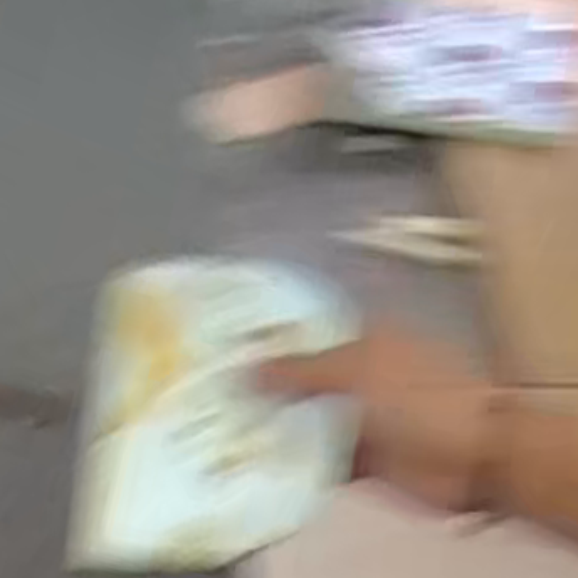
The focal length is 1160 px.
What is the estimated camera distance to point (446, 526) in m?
0.513

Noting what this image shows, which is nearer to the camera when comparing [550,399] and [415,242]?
[550,399]

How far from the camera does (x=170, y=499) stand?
541 millimetres

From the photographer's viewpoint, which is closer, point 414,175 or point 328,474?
point 328,474

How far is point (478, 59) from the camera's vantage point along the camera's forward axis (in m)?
2.757

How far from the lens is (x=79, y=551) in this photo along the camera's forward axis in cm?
54.1

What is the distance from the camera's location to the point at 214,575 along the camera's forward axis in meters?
0.529

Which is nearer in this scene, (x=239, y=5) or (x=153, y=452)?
(x=153, y=452)

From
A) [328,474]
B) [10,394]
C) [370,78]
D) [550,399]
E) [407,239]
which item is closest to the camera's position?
[328,474]

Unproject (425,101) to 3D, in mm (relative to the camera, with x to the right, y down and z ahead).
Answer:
(305, -418, 2615)

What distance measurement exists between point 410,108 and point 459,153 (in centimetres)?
18.3

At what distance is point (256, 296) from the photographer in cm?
56.2

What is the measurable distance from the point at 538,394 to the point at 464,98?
0.918 m

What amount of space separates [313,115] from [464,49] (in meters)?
0.416

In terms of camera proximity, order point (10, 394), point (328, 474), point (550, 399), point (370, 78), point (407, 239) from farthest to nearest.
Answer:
point (370, 78) → point (407, 239) → point (550, 399) → point (10, 394) → point (328, 474)

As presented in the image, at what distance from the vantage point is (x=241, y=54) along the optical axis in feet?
9.163

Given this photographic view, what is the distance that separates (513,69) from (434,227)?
62.4cm

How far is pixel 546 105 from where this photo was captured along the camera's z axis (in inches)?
108.91

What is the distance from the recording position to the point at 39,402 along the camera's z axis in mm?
682

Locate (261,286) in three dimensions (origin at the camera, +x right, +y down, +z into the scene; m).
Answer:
(-0.013, -0.001, 0.563)

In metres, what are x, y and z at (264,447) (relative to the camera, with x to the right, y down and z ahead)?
(-0.011, 0.073, 0.535)

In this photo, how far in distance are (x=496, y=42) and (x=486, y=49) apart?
2.9cm

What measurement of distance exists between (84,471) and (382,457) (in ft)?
0.476
